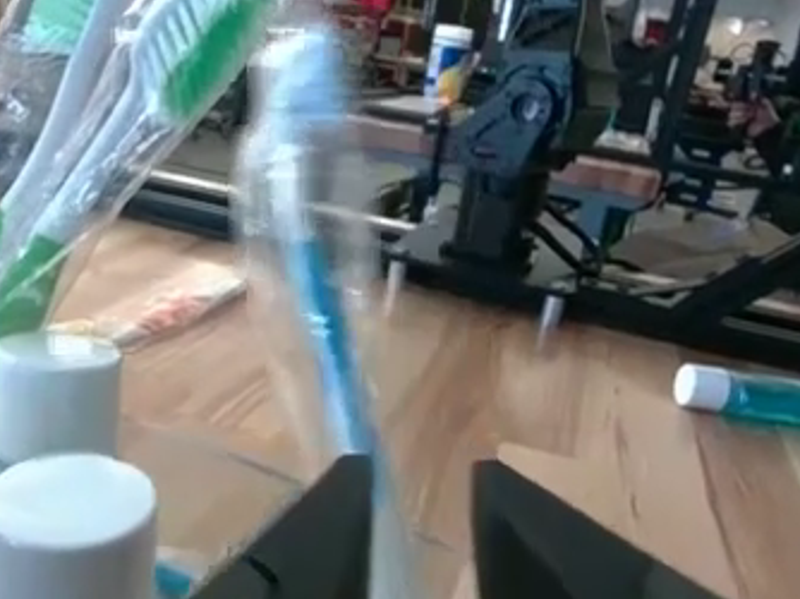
**Question:** Would the gripper still be short of the teal white-capped tube at (712, 389) after advancing 40 cm in the direction it points?
**Answer:** no

**Question:** Sideways, where's the teal white-capped tube at (712, 389) compared to the fingertips? A rough figure will do. Answer in a sentence.
**Answer:** It comes to 18 cm right.

